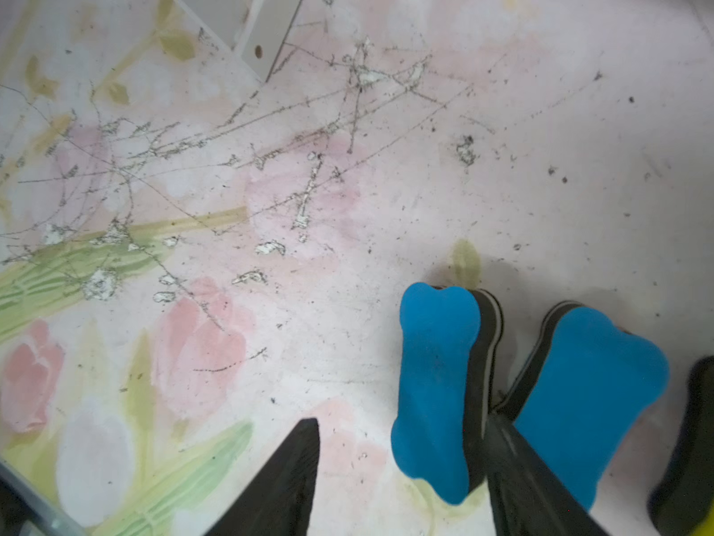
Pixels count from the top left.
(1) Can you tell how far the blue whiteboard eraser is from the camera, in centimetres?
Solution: 11.3
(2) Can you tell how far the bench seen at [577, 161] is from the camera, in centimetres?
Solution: 13.2
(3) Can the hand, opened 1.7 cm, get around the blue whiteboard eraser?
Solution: no
